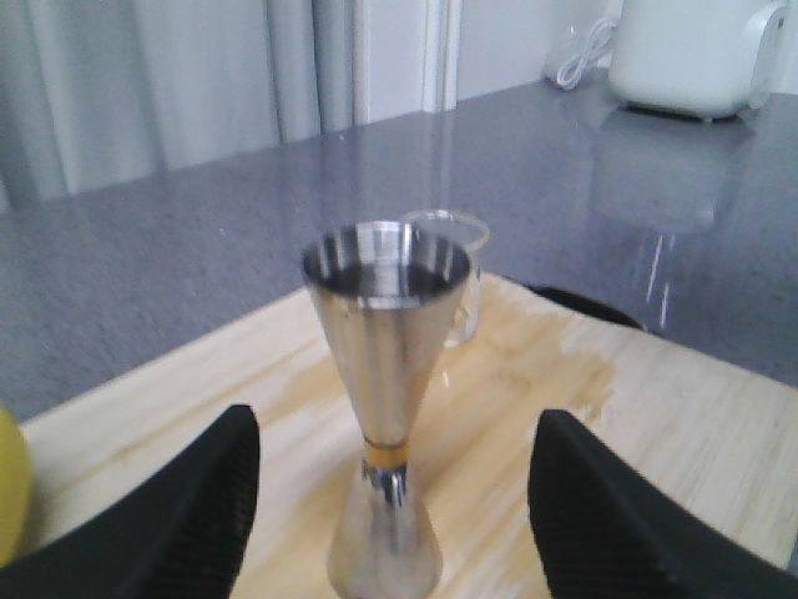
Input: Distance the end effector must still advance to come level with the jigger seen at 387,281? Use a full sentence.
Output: Along the gripper's pointing direction, the jigger seen at 387,281 lies ahead of the fingertips by 7.6 cm.
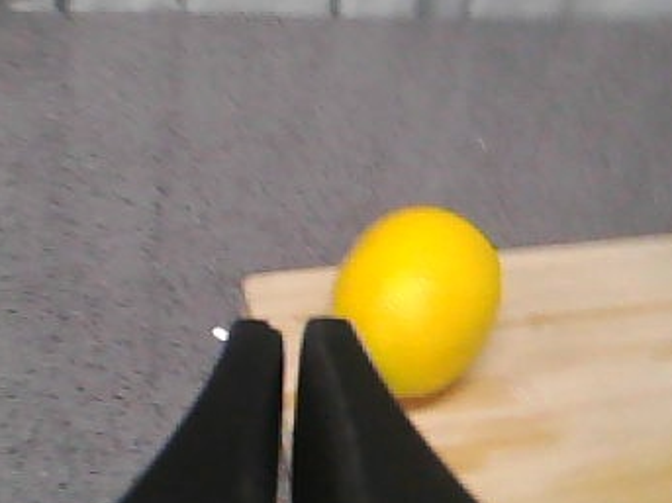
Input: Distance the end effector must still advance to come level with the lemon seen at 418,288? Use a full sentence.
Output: Along the gripper's pointing direction, the lemon seen at 418,288 lies ahead of the fingertips by 22.7 cm.
